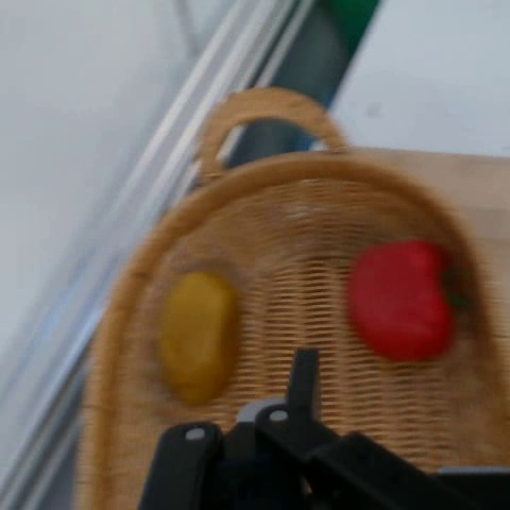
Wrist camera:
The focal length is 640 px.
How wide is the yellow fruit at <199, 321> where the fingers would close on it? 2.0 inches
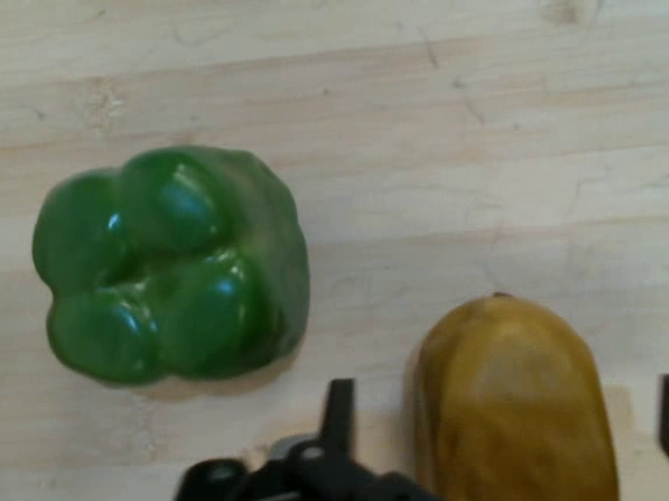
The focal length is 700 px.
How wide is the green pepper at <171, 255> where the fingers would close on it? 2.4 inches
